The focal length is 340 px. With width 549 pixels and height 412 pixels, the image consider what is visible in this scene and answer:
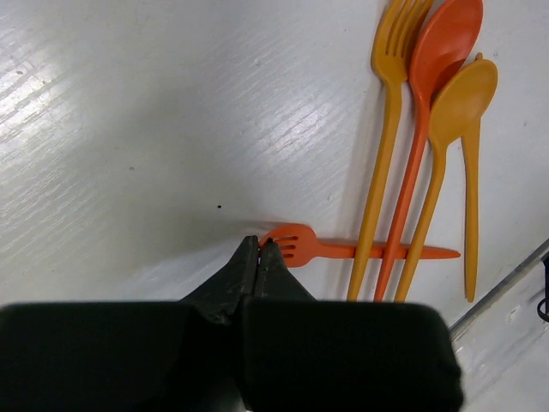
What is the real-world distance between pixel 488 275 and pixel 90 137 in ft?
0.976

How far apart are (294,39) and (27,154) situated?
0.342ft

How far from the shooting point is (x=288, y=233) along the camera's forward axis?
16.5cm

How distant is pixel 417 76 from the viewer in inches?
6.09

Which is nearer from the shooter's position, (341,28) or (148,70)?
(148,70)

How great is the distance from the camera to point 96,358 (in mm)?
31

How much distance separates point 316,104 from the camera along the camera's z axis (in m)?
0.148

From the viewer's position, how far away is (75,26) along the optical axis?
0.103 m

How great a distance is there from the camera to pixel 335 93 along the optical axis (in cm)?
15.0

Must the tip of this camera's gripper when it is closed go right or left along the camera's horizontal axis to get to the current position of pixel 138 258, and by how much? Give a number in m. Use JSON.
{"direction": "left", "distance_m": 0.051}

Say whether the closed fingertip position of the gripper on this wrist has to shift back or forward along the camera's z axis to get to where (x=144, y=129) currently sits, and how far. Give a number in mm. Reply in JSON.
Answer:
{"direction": "back", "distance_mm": 27}

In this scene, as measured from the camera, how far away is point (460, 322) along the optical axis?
0.281m

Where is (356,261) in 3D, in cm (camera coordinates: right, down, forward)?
(4.6, 2.9, 18.7)

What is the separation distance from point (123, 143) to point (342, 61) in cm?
9.6

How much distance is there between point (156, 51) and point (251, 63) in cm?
3.5

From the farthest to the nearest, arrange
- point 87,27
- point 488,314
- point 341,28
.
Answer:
point 488,314 → point 341,28 → point 87,27

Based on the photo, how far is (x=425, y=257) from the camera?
223 millimetres

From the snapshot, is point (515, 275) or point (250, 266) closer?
point (250, 266)

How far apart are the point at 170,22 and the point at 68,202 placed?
73 millimetres

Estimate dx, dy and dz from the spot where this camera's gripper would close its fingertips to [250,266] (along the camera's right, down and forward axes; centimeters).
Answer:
(-0.1, 0.2, -4.2)

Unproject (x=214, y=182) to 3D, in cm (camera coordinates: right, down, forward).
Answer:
(-2.5, -1.1, 14.1)

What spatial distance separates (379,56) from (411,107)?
0.036 m

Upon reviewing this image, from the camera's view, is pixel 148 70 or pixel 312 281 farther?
pixel 312 281

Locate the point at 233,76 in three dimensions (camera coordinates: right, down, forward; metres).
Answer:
(-0.016, -0.051, 0.128)

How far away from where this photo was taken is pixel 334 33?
0.455 ft

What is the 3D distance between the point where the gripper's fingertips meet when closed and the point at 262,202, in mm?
20

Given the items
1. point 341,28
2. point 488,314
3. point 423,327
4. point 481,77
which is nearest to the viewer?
point 423,327
